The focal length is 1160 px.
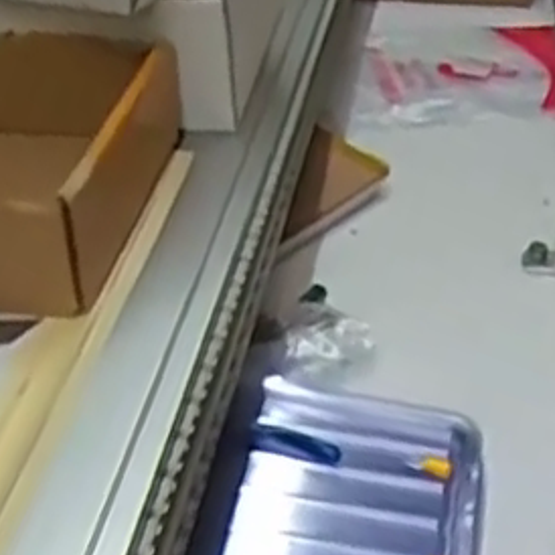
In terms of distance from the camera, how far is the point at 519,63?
0.89 m

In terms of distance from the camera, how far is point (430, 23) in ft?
3.16

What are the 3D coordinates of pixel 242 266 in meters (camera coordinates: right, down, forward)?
(-0.015, -0.005, 0.481)

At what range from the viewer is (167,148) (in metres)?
0.54

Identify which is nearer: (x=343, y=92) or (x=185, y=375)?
(x=185, y=375)

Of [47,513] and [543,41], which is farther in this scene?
[543,41]

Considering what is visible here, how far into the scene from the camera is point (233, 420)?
49.3 cm

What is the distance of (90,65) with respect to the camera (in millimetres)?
536

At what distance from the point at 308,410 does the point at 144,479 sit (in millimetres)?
165

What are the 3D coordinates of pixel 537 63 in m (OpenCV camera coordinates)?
(0.202, -0.166, 0.887)

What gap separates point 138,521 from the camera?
358mm

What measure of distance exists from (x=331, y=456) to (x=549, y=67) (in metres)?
0.49

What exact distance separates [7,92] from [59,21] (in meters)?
0.05

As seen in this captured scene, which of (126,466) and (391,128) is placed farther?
(391,128)

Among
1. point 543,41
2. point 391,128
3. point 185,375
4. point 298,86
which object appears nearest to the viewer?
point 185,375

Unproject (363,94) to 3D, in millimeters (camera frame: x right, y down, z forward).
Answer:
(64, -135, 850)

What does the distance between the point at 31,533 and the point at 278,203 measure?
0.27 meters

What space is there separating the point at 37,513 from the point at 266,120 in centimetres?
28.7

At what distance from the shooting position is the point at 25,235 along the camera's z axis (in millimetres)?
423

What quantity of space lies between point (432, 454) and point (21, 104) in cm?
25.2

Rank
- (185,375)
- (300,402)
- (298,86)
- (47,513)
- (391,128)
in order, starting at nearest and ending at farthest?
1. (47,513)
2. (185,375)
3. (300,402)
4. (298,86)
5. (391,128)

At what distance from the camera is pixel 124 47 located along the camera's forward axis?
52.7cm

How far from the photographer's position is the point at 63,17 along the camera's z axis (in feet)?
1.72
